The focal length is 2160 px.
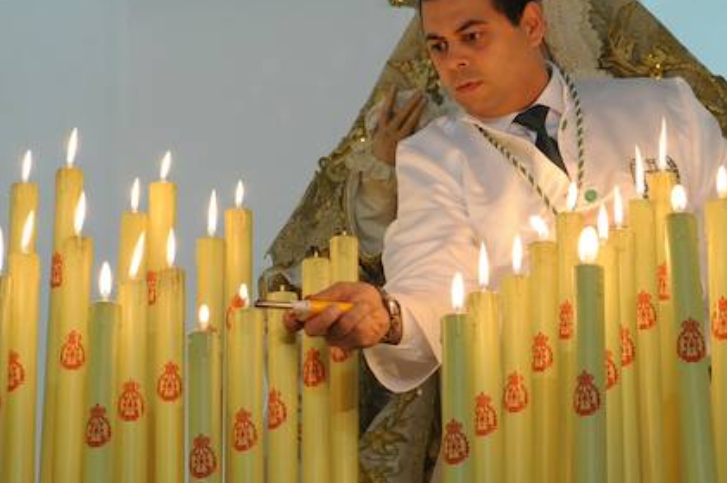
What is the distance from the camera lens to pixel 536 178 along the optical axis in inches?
132

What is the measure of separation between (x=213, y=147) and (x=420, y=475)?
97.5 inches

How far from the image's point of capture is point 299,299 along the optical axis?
2.63 meters

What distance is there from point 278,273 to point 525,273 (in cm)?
84

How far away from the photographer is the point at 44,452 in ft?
8.50

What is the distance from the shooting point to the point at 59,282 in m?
2.61

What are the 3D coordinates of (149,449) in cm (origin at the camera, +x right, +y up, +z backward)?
(-25, -25, -257)

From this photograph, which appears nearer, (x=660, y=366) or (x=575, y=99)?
(x=660, y=366)

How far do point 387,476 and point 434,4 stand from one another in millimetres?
726

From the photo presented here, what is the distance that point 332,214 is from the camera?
3.61m

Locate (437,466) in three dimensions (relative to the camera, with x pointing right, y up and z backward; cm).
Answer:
(11, -33, -322)

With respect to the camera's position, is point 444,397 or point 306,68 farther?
point 306,68

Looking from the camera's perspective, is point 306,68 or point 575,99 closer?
point 575,99

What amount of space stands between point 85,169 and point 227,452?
9.67 ft

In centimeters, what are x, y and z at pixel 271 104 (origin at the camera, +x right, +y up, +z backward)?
(-24, 36, -563)

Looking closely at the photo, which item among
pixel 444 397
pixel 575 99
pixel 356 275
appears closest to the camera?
pixel 444 397

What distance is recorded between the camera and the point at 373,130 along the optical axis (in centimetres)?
369

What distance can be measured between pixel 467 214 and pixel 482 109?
0.22 m

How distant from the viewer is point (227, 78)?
5681mm

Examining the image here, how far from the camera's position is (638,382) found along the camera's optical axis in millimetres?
2457

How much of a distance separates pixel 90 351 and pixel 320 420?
34cm

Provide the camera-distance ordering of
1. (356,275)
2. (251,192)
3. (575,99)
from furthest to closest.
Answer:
(251,192), (575,99), (356,275)

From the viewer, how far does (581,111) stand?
3.47 m
